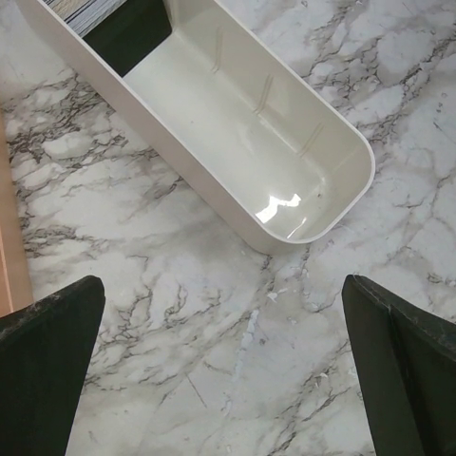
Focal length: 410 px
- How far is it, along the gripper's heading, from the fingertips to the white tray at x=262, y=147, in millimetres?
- 212 millimeters.
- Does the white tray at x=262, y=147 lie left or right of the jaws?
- Right.
